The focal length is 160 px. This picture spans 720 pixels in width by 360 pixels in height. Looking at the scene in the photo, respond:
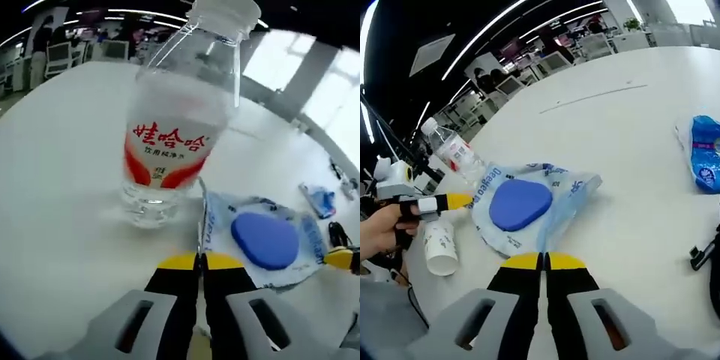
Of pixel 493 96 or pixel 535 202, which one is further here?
pixel 493 96

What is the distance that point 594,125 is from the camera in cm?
24.0

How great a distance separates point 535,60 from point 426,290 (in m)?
3.776

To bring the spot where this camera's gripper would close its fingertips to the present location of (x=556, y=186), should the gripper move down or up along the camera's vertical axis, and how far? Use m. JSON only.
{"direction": "up", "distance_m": 0.050}

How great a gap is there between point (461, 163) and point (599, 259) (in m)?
0.260

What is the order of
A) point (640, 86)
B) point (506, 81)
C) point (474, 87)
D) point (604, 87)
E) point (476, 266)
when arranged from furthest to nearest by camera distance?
point (474, 87) > point (506, 81) > point (604, 87) > point (640, 86) > point (476, 266)

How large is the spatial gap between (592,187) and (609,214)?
0.101 ft

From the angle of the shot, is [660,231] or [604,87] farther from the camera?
[604,87]

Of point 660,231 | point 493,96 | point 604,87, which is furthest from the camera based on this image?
point 493,96

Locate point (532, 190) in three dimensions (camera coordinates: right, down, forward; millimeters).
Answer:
(-9, 12, 191)

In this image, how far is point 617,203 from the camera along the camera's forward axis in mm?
138

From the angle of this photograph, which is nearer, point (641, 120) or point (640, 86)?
point (641, 120)

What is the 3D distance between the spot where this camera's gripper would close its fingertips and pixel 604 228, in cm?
4.8

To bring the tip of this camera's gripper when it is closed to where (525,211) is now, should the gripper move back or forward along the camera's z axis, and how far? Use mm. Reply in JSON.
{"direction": "forward", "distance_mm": 45}

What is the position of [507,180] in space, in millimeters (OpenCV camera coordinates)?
(-51, 1, 243)

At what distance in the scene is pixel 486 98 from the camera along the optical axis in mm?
3577

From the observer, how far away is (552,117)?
0.350m

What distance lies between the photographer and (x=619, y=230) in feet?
0.394

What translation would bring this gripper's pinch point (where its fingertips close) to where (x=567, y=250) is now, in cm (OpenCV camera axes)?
(1.3, 0.9, 0.9)

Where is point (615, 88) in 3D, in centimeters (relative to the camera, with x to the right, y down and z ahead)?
(17.3, -20.9, 28.7)

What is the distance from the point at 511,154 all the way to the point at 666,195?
0.290 meters

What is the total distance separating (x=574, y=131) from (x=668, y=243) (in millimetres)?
225

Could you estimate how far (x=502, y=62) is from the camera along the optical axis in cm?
449.8

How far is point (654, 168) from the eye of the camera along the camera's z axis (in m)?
0.134

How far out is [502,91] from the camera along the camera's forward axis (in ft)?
8.449

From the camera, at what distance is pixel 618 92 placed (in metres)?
0.273

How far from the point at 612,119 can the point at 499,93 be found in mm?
3332
